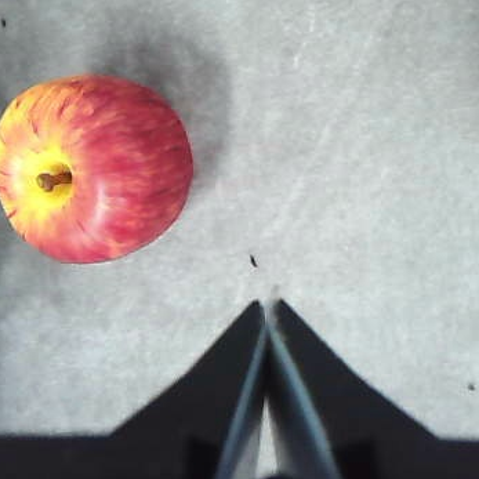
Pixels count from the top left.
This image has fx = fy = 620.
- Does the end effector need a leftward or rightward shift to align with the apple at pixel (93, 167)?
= left
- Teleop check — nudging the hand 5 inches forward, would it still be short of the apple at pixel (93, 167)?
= no
